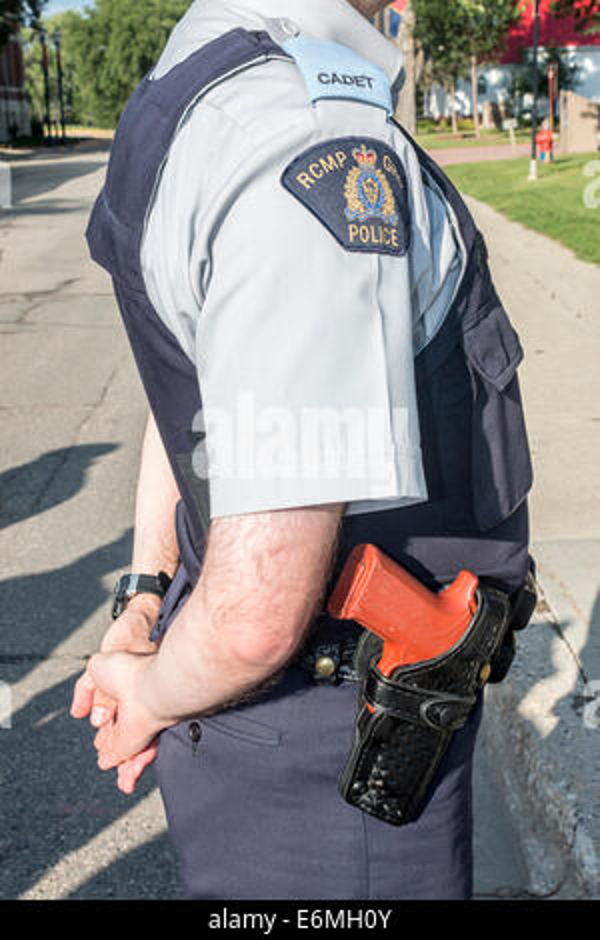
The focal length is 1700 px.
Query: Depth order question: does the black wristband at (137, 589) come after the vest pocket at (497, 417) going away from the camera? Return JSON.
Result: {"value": true}
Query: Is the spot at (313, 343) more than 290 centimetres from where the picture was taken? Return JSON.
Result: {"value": false}
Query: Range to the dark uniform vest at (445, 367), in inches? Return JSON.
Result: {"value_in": 52}
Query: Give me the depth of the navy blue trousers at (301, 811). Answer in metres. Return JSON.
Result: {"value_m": 1.40}
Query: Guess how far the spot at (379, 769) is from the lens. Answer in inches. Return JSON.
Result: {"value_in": 55}
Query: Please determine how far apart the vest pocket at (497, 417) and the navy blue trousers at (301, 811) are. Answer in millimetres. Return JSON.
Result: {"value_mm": 361}
